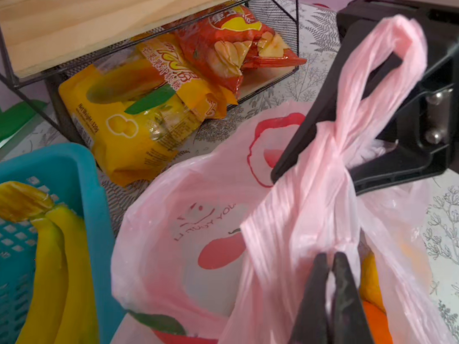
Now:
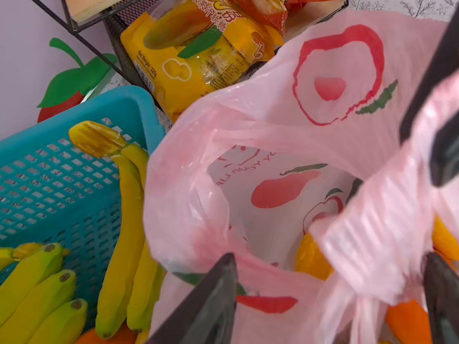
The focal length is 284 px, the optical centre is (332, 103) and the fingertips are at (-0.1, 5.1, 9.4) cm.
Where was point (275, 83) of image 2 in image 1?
[233, 155]
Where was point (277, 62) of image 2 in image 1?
[235, 137]
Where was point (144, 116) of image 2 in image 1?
[83, 176]
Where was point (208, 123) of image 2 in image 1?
[174, 187]
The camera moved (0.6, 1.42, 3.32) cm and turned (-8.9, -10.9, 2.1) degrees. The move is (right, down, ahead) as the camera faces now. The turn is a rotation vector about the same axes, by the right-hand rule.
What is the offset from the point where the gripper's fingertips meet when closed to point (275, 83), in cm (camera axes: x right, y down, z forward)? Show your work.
In image 1: (233, 155)
Lens distortion: small, but non-square pixels can throw off triangulation
Depth by eye ≈ 13.7 cm
Right of the camera = (x − centre x) × depth / focal length = (275 − 332) × 13.7 / 284 = -2.7 cm
Down from the camera = (y − centre y) × depth / focal length = (83 − 103) × 13.7 / 284 = -1.0 cm
From the fingertips = (right, down, depth) − fingertips = (-2.7, -1.0, 13.7) − (-0.1, 5.1, 9.4) = (-2.6, -6.1, 4.3) cm
Between the fingers? no
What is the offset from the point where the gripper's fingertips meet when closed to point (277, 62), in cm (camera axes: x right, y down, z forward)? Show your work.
In image 1: (235, 137)
Lens distortion: small, but non-square pixels can throw off triangulation
Depth by eye ≈ 13.9 cm
Right of the camera = (x − centre x) × depth / focal length = (277 − 332) × 13.9 / 284 = -2.7 cm
Down from the camera = (y − centre y) × depth / focal length = (62 − 103) × 13.9 / 284 = -2.0 cm
From the fingertips = (right, down, depth) − fingertips = (-2.7, -2.0, 13.9) − (-0.1, 5.1, 9.4) = (-2.6, -7.1, 4.5) cm
Between the fingers? no
